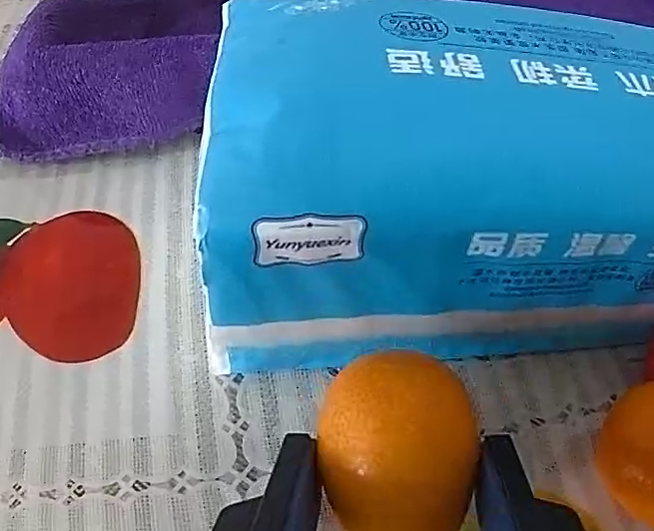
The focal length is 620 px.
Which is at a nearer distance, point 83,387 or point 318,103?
point 318,103

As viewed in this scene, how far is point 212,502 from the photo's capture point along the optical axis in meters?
0.125

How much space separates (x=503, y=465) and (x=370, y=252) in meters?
0.044

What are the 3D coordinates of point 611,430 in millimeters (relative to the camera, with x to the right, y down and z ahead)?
(62, 36, 120)

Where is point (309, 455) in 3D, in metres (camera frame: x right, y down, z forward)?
(-0.004, 0.034, 0.106)

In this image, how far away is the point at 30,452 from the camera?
0.424 ft

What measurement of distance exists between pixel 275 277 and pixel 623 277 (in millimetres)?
75

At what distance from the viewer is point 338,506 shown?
10.7 cm

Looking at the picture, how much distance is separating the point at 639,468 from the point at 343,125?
0.093 m

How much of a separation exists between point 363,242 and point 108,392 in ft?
0.253

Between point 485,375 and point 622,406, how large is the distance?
37 millimetres

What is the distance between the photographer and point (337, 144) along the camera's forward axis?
111mm

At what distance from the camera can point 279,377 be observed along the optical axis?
5.76 inches

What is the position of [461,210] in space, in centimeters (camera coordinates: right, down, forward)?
(2.4, -1.0, 10.6)

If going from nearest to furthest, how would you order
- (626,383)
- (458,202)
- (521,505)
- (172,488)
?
(521,505), (458,202), (172,488), (626,383)

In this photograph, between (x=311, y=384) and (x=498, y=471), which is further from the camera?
(x=311, y=384)

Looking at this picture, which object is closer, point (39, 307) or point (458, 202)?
point (458, 202)

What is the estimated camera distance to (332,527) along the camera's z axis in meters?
0.123

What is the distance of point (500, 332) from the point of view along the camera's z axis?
0.138m

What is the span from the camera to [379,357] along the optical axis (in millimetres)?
115

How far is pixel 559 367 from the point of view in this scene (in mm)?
150

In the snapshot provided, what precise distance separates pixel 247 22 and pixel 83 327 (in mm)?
87

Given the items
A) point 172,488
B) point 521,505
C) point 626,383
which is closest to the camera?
point 521,505
